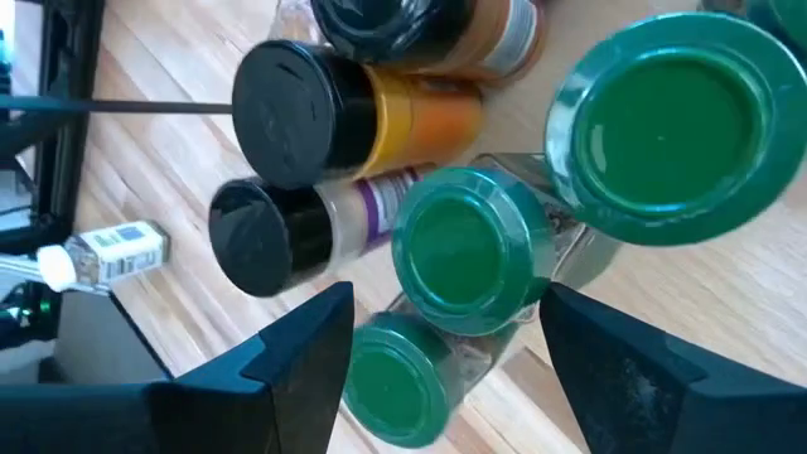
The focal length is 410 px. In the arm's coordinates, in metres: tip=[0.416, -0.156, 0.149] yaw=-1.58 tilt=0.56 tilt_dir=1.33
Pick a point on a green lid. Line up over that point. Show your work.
Green lid: at (469, 252)
Spot straight below the gripper: (451, 297)
Error right in the picture ≈ 0.007 m
Error up in the picture ≈ 0.014 m
Picture right, in the arm's axes = (cos(yaw), sin(yaw)) = (cos(-1.58), sin(-1.58)) = (-0.009, -1.000)
Picture up, in the arm's axes = (-sin(yaw), cos(yaw)) = (1.000, -0.009)
Move = error right × picture right + error up × picture up = 0.007 × (-0.009, -1.000) + 0.014 × (1.000, -0.009) = (0.014, -0.007) m
Goal = tip + move = (0.416, -0.156) + (0.014, -0.007) = (0.430, -0.163) m
Distance to move = √(0.014² + (-0.007)²) = 0.016 m
Already lined up (within 0.02 m)? 0.016 < 0.02, so yes
